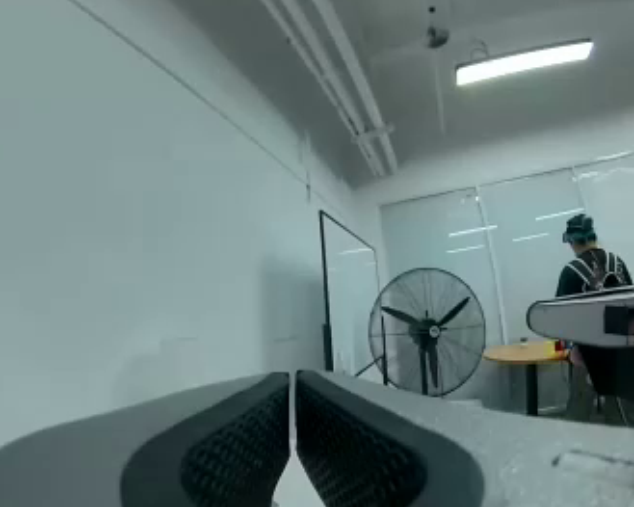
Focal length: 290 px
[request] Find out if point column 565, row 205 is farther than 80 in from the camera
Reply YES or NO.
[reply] YES.
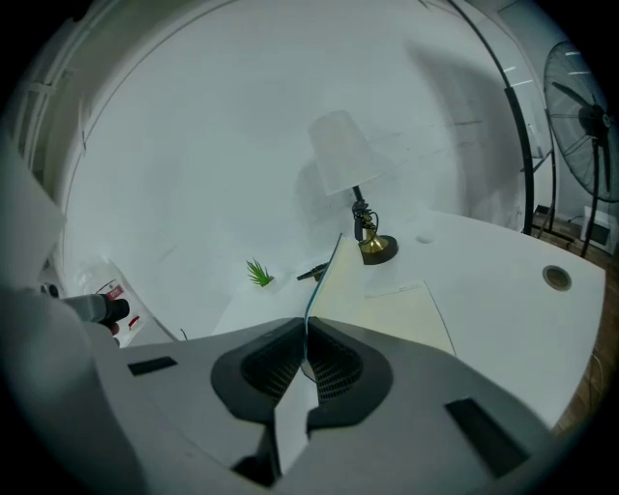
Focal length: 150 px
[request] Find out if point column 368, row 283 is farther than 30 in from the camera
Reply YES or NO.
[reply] NO.
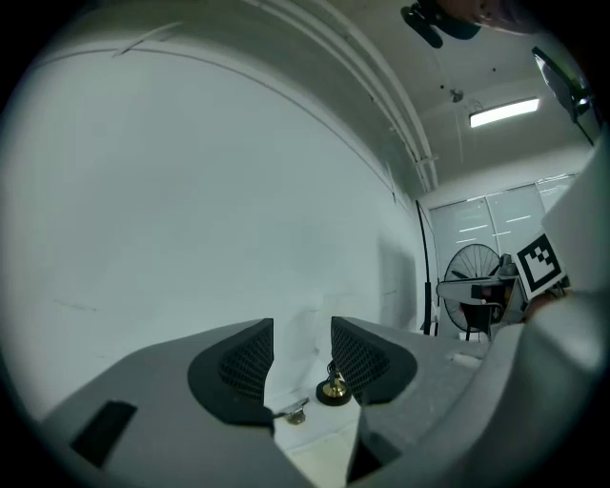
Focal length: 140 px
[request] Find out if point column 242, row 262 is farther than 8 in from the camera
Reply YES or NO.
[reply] YES.
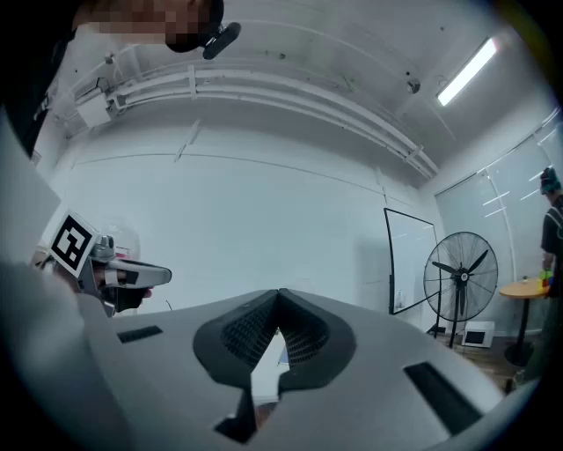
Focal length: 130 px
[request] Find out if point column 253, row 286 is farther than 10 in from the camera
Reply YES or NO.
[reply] YES.
